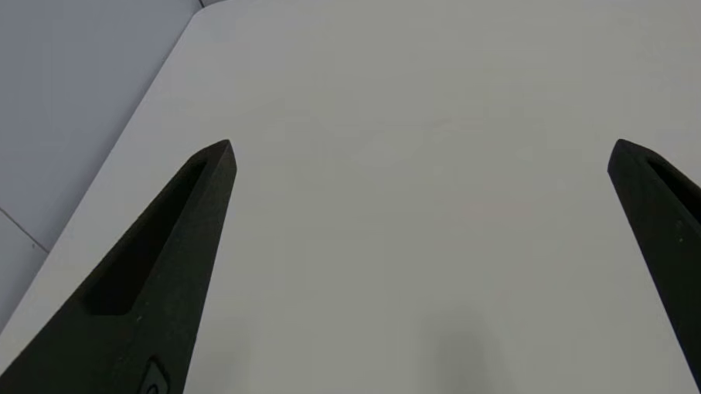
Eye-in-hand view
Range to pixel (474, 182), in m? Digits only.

0.295

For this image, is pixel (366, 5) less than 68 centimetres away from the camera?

Yes

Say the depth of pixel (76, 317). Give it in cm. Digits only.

7.5

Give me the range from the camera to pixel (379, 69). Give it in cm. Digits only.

41.8

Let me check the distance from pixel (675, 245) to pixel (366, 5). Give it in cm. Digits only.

48.4

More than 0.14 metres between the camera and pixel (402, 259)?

Yes

